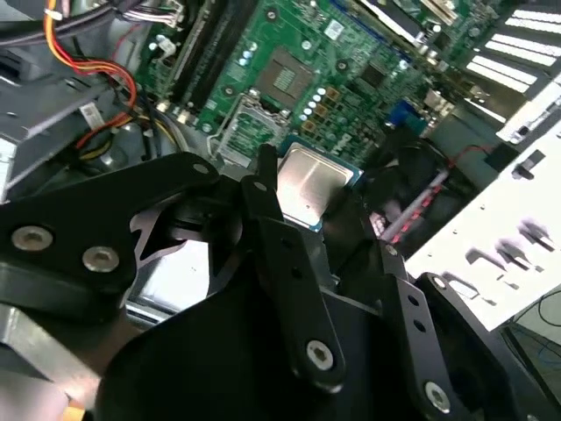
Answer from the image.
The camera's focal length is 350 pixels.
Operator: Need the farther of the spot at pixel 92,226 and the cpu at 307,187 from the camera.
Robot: cpu at 307,187
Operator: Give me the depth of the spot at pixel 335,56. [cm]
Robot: 30.8
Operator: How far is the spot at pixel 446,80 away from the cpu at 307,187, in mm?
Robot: 183
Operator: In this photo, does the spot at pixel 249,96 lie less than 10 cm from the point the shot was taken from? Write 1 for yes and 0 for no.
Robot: 0
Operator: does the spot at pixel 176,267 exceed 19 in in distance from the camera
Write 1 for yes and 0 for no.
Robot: 0
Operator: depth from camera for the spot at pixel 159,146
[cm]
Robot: 33.8
